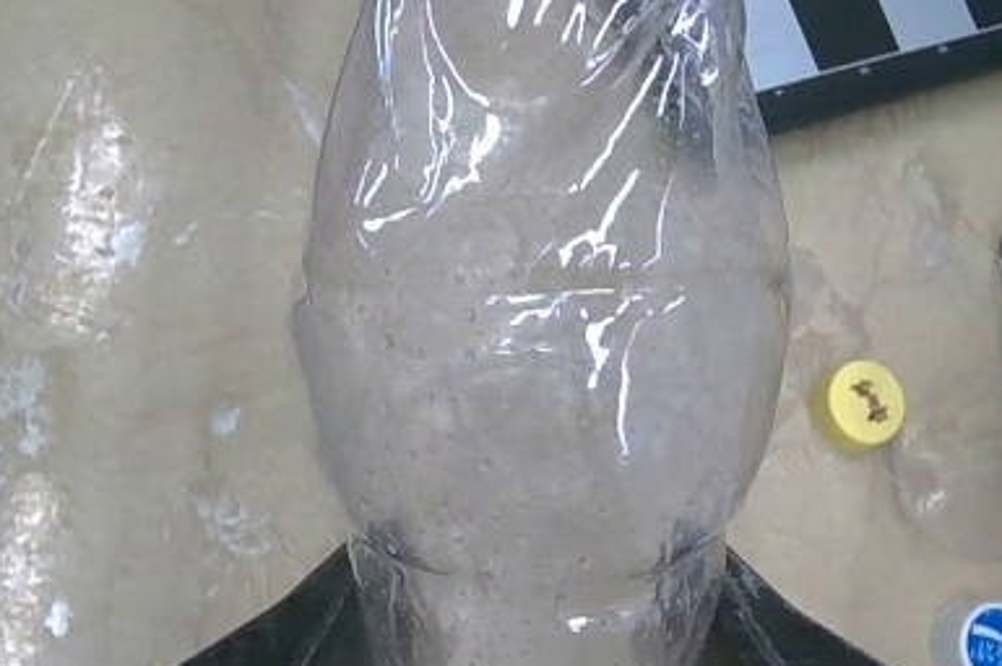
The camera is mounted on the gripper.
**Question:** Before I do anything, I need to know how wide the yellow cap at (857, 407) is. Use centimeters.
**Answer:** 2.9

**Question:** What's the distance between the bottle at (540, 316) and the yellow cap at (857, 407) (centimeters)?
**Answer:** 27.4

**Question:** How far into the scene is the yellow cap at (857, 407), counting from the camera (centimeters)?
**Answer:** 34.1

**Question:** camera to the bottle at (540, 316) distance pls
Use centimeters.
**Answer:** 8.7

